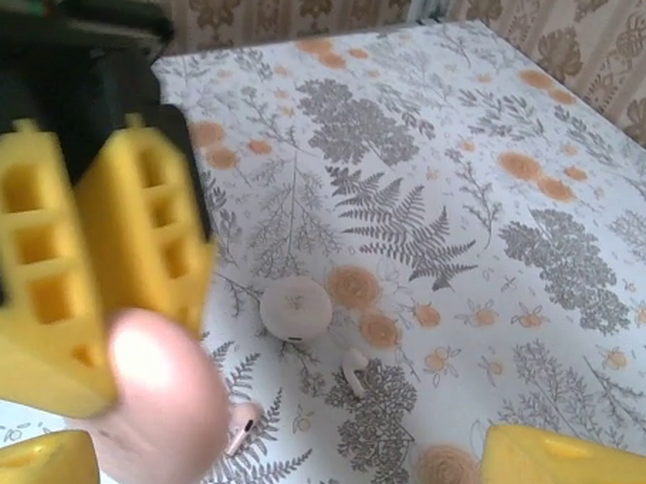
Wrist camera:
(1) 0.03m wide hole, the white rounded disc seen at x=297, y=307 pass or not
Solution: no
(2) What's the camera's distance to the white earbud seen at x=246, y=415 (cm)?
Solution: Roughly 33.4cm from the viewpoint.
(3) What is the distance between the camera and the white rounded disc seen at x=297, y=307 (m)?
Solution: Around 0.373m.
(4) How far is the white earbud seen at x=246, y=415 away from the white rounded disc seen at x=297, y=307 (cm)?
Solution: Estimated: 7.9cm.
